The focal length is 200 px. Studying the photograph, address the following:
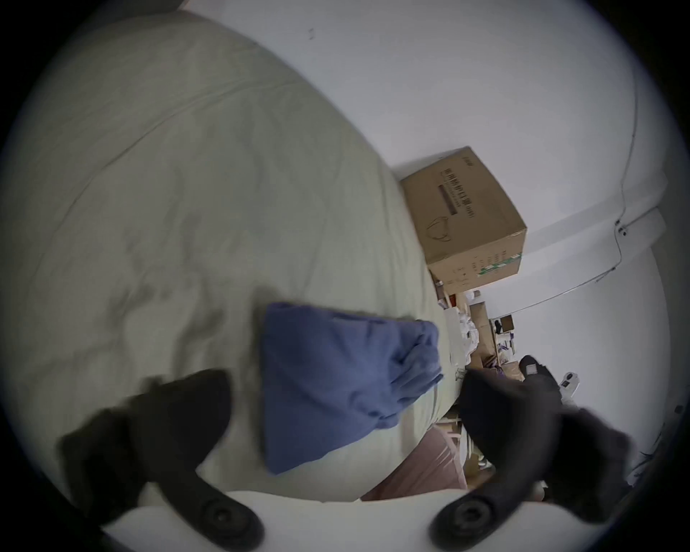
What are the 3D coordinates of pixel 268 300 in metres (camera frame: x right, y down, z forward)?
(-0.073, 0.022, 0.186)

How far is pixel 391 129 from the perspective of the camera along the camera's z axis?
83.2cm

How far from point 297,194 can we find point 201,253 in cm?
17.3

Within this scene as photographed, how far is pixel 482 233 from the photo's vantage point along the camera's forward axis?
2.427 ft

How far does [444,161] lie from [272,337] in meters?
1.257

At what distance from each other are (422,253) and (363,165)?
0.470m

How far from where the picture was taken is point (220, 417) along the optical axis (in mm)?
66

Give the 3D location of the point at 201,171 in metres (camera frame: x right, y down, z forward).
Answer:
(-0.149, -0.109, 0.159)

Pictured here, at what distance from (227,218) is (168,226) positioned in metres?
0.061

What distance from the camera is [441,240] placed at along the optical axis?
85.9 centimetres

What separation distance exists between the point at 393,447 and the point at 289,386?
0.866 ft

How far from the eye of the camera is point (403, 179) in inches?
44.37

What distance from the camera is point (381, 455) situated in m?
0.235

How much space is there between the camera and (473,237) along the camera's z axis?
2.510 ft

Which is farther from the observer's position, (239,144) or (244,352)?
(239,144)

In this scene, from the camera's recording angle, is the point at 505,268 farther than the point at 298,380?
Yes

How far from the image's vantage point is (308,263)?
248 millimetres

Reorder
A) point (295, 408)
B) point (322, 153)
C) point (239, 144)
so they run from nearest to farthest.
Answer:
point (295, 408) < point (239, 144) < point (322, 153)

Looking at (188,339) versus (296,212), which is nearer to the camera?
(188,339)

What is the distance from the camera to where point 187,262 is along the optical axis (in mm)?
132

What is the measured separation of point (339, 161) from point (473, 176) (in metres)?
0.811

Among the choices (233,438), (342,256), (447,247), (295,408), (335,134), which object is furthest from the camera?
(447,247)

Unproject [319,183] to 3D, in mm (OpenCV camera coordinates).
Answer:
(-46, -166, 337)
